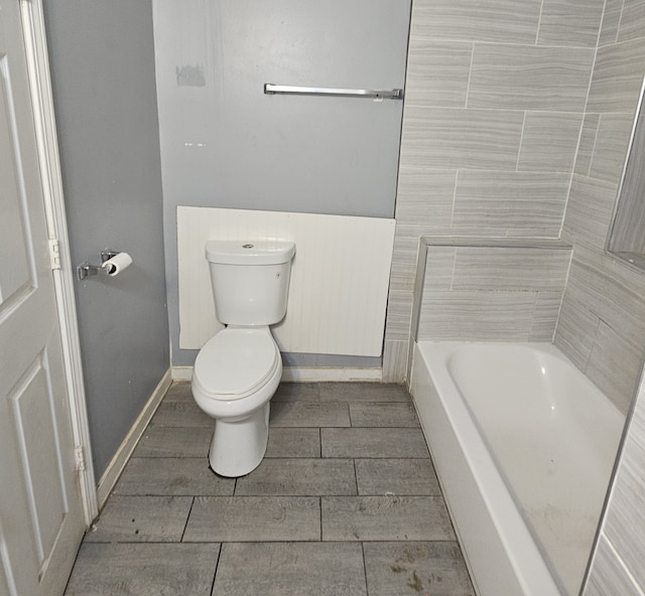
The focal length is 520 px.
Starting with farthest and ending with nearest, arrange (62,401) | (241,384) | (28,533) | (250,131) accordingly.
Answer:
(250,131) → (241,384) → (62,401) → (28,533)

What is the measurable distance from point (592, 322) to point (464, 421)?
0.75 m

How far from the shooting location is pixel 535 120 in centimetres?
227

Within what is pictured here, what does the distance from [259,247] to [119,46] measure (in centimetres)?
93

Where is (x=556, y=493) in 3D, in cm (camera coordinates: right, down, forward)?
(84, 70, 187)

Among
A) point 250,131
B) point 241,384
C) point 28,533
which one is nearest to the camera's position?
point 28,533

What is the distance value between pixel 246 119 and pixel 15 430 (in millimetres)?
1563

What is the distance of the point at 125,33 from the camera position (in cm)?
187

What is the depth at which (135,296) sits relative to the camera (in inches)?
82.6

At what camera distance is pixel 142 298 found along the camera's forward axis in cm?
218

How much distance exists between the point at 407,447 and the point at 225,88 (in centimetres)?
172

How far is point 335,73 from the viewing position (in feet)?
7.28

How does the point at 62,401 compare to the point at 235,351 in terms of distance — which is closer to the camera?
the point at 62,401

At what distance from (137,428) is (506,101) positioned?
2.09m

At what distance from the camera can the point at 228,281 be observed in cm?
229

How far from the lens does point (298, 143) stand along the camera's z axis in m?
2.31

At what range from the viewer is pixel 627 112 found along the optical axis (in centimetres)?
194

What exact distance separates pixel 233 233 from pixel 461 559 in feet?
5.22

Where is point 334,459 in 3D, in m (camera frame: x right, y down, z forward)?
(0.05, 0.66, 2.12)

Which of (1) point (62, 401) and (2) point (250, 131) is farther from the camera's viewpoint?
(2) point (250, 131)

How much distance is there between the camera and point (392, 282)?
252cm

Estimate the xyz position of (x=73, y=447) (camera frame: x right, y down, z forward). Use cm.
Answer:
(-76, 46, 159)

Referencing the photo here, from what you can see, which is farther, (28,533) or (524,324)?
(524,324)
